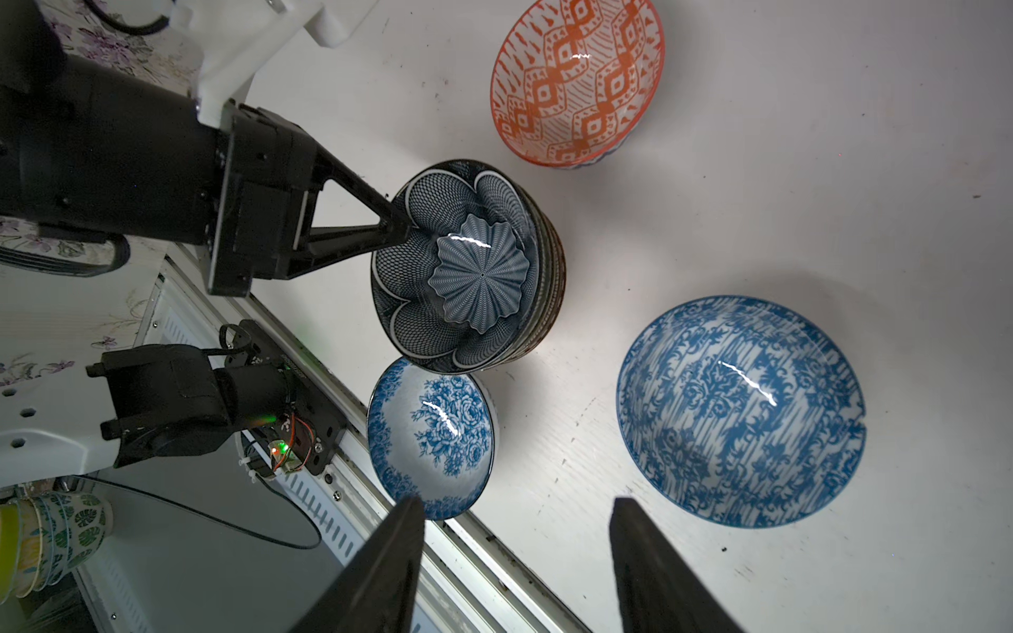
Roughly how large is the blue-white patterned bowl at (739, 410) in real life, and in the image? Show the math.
True span ≈ 11.6 cm
Edge pixels: (661, 492), (822, 331)
Span in pixels = √((822 - 661)² + (492 - 331)²) = 228 px
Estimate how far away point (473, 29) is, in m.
0.33
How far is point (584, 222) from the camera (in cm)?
28.4
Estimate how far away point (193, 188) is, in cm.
13.6
